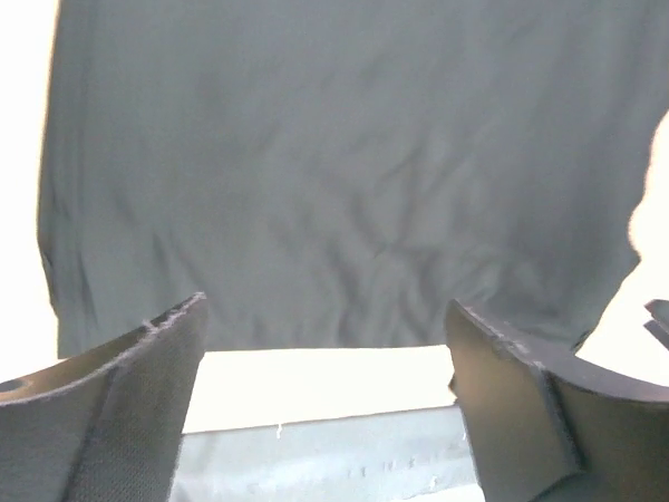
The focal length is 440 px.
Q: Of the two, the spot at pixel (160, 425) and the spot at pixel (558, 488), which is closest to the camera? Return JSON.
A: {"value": "spot at pixel (558, 488)"}
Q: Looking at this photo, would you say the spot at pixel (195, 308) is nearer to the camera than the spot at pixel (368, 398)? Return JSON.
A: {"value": true}
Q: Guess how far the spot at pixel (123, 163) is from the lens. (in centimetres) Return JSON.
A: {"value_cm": 27.2}
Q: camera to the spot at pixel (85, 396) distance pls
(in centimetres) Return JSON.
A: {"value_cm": 7.5}
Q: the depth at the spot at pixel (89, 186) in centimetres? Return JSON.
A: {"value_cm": 26.7}
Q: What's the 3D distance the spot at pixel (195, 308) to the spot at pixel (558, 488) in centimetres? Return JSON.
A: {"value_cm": 10.6}
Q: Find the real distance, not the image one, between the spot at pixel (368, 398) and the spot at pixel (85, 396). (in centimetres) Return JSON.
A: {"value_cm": 34.9}
